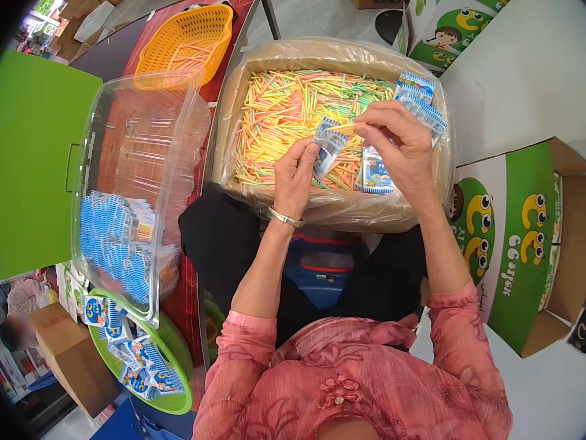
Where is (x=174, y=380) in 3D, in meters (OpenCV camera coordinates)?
(-0.268, 0.345, 0.352)

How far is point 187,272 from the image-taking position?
449mm

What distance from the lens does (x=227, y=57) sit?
1.246 ft

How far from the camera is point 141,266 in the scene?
34.3 centimetres

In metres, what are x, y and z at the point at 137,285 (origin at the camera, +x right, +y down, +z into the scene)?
(-0.300, 0.122, 0.345)

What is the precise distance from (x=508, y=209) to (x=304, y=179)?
333 millimetres

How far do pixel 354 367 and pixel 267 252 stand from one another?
0.657 ft

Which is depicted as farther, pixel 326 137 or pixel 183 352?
pixel 183 352

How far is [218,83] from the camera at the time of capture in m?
0.39

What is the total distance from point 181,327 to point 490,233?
69.2cm

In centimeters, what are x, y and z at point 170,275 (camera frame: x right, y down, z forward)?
(-25.0, 11.0, 40.3)

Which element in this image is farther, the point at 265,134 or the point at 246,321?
the point at 265,134

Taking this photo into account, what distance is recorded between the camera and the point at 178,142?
0.29 meters

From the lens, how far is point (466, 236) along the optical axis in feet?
1.20

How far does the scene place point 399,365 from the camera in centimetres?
22.4

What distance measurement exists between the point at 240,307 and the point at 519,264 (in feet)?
1.43

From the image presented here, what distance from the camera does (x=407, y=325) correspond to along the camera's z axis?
1.350 ft

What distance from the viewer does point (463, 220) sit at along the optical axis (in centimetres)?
38.2

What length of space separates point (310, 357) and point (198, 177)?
387mm

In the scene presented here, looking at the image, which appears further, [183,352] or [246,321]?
[183,352]

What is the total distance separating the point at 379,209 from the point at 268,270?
8.37 inches
